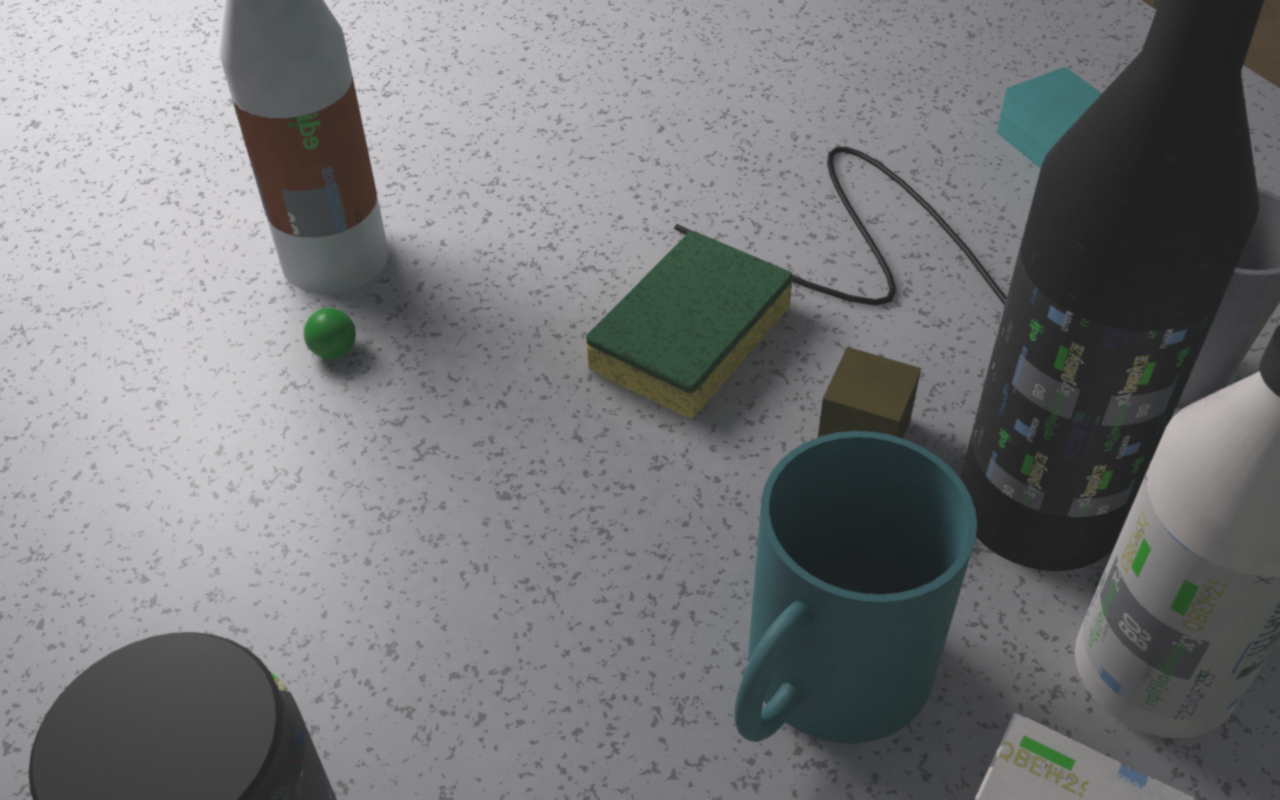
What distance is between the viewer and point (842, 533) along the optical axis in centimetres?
54.8

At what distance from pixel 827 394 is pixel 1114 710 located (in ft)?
0.601

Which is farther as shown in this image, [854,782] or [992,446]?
[992,446]

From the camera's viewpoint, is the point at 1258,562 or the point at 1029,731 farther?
the point at 1258,562

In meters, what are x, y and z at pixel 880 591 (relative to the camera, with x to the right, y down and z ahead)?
(0.105, 0.084, 0.569)

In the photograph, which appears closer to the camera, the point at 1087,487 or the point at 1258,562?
the point at 1258,562

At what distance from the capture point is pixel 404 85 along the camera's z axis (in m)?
0.846

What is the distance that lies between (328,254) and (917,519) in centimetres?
34.8

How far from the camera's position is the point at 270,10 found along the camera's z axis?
597 mm

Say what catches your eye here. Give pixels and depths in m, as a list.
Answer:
- mug [858,543]: 0.551 m
- ball [329,333]: 0.659 m

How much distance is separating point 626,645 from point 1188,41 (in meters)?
0.319

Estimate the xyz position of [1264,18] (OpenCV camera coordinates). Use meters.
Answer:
(0.993, -0.606, 2.071)

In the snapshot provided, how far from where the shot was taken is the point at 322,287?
0.709 m

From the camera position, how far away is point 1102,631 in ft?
1.699

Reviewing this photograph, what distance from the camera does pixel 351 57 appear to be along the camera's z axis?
0.869 metres

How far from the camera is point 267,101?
621mm

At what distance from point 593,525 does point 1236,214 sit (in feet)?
0.986

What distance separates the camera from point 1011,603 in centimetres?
57.0
